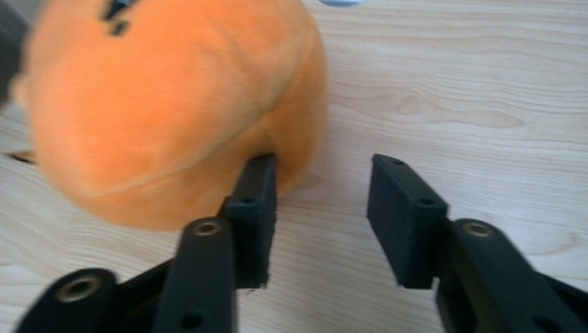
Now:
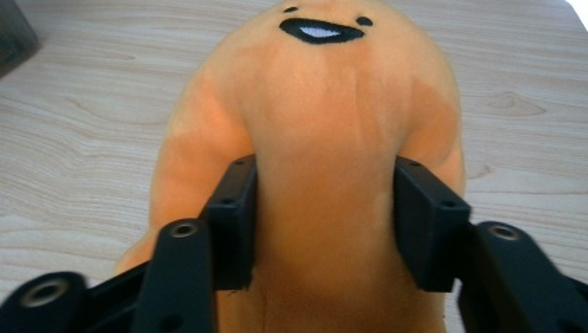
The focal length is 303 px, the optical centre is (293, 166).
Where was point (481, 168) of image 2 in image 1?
[561, 236]
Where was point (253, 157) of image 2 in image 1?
moved
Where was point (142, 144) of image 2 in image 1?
hidden
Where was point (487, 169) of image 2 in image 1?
[570, 239]
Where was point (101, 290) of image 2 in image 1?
on the gripper
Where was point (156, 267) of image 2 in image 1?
on the gripper
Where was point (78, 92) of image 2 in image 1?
hidden
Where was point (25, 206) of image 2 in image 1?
[29, 254]
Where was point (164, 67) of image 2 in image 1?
hidden
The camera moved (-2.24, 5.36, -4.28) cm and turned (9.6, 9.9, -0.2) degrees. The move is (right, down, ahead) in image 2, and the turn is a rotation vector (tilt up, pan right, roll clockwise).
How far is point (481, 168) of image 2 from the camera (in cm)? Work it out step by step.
Same point in image 1: (561, 236)
Lens distortion: small
Without the rotation = (561, 236) rotated by (-9.6, -9.9, 0.2) degrees = (489, 280)
Disparity in y = 280 - 168 = 112 px
Pixels from centre = 280 - 166 = 114 px
Depth = (focal length * move down - pixels from centre * move ahead) / disparity = (303 * 5.36 - 114 * (-4.28)) / 112 = (1624.08 - (-487.92)) / 112 = 2112 / 112 = 18.9 cm
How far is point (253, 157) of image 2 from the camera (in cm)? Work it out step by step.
Same point in image 1: it moved, so can't triangulate
Depth by eye ≈ 9.8 cm
